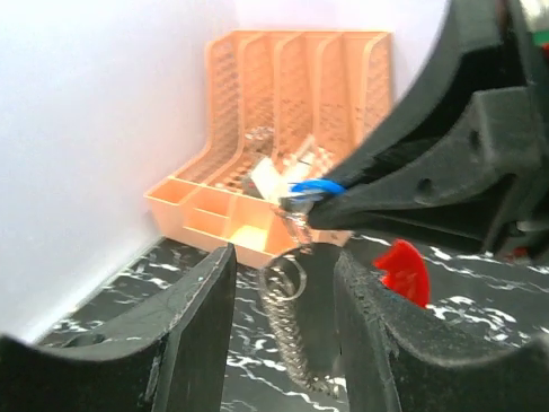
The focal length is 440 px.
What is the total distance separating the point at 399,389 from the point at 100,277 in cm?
75.0

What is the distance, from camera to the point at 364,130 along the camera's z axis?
2.332 feet

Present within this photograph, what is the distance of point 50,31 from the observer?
2.021 ft

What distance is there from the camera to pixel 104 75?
691 mm

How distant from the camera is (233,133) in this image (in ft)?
2.94

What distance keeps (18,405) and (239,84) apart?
795 millimetres

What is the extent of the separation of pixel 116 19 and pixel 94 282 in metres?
0.42

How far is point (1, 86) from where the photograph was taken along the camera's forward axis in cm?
58.4

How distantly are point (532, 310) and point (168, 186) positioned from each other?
0.60 m

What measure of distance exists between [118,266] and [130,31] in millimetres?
388

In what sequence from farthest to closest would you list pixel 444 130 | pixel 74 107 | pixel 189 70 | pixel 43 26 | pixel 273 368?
pixel 189 70 > pixel 74 107 > pixel 43 26 > pixel 273 368 > pixel 444 130

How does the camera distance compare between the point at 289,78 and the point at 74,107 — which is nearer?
the point at 74,107

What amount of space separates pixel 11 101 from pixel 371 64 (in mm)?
516

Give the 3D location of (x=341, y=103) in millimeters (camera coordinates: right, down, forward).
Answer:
(117, -179, 769)

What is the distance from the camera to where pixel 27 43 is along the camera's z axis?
59.8 centimetres

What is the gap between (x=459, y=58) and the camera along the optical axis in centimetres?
12.1

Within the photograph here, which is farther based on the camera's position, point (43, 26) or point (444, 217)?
point (43, 26)

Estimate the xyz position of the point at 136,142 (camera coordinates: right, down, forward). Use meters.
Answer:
(-0.235, -0.108, 0.762)

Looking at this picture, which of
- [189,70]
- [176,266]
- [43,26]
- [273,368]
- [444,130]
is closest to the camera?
[444,130]

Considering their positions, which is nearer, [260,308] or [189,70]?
[260,308]

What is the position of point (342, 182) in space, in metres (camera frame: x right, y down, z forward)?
(0.029, -0.010, 0.187)

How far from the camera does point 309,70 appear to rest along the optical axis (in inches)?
31.44

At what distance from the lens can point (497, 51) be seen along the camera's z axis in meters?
0.12
